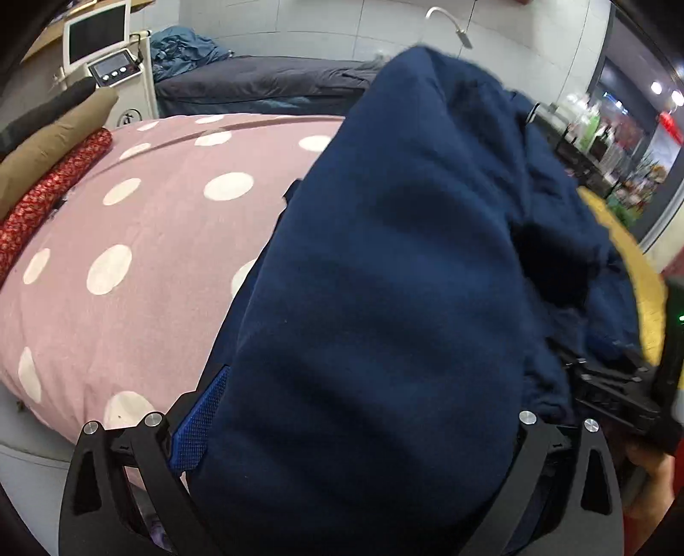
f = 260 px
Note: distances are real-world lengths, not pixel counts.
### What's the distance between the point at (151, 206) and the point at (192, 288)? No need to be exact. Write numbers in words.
Eighteen centimetres.

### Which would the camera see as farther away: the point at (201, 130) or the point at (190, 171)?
The point at (201, 130).

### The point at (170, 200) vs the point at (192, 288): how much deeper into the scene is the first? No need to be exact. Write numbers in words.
Seven centimetres.

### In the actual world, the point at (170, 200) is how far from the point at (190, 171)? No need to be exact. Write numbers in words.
Eight centimetres.

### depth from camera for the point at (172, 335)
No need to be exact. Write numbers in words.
Twenty-one centimetres.

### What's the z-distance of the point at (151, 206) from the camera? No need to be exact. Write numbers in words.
Thirty centimetres.

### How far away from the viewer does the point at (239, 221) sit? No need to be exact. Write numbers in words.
Thirty centimetres.

